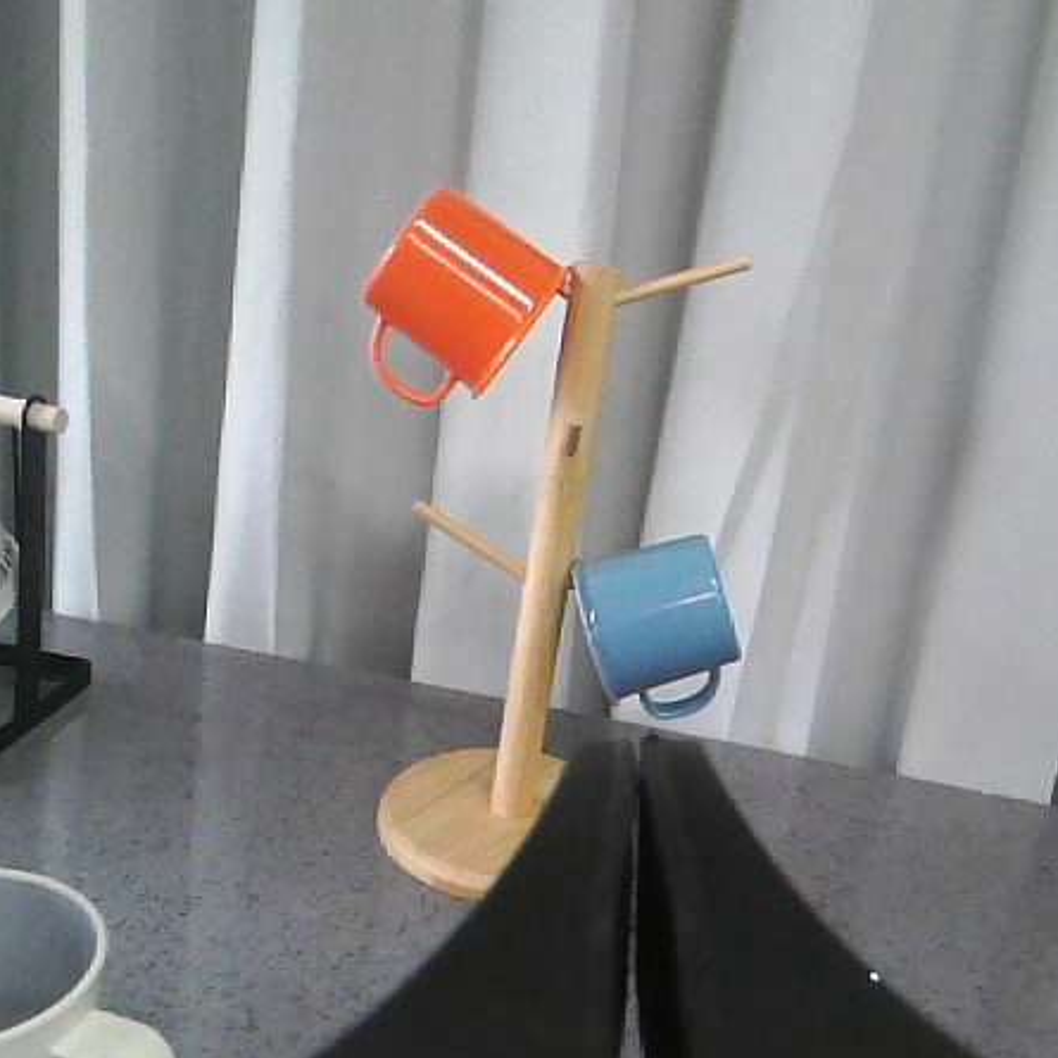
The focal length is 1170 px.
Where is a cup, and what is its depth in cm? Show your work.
Location: (652, 605)
Edges: (591, 649), (729, 612)
Apparent size = sqrt((729 - 591)**2 + (649 - 612)**2) = 143 px
True size ~ 6.7 cm
Depth = focal length * true size / apparent size = 1170 * 6.7 / 143 = 54.8 cm
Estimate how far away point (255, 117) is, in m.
0.647
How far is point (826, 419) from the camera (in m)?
0.676
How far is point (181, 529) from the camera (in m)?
0.773
